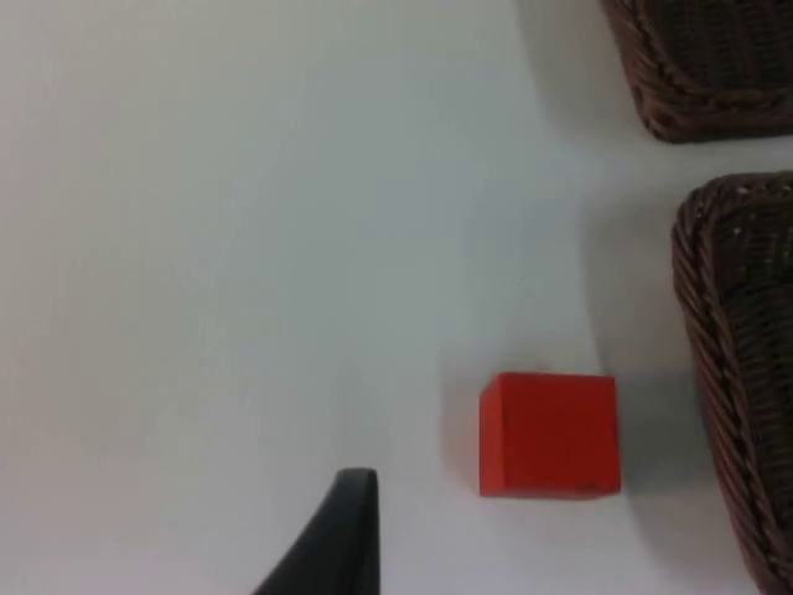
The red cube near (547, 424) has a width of 0.06 m.
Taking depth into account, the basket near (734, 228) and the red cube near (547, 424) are 0.13 m apart.
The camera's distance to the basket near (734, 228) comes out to 0.35 m.
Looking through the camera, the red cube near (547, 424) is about 0.31 m away.
